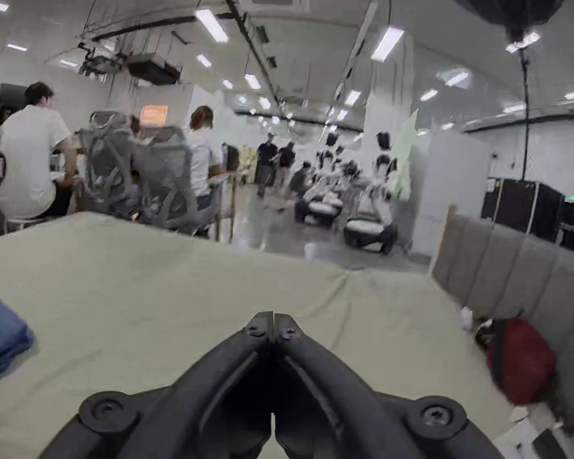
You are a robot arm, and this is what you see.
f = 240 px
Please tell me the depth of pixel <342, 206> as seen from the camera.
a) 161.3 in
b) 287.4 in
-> a)
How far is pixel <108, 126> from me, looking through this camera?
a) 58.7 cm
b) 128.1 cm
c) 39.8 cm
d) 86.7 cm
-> b)
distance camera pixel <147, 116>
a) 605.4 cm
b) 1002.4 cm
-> a)
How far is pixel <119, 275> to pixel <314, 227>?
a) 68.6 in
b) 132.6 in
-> b)
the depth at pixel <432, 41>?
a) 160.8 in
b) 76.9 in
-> a)
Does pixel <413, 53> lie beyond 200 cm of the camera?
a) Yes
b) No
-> a)
